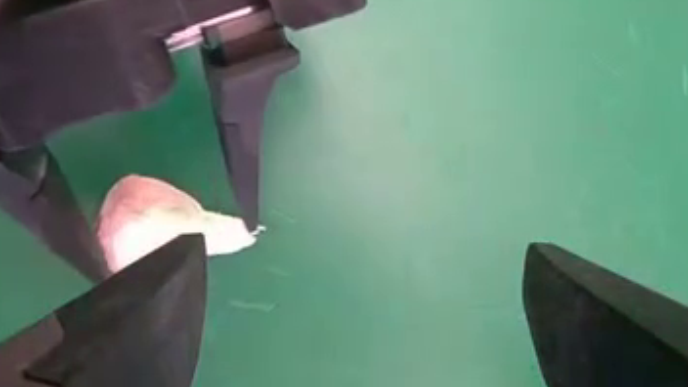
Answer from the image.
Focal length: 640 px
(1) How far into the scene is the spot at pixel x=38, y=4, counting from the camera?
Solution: 135mm
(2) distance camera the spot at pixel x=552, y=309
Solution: 99mm
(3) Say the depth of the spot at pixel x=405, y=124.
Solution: 309mm
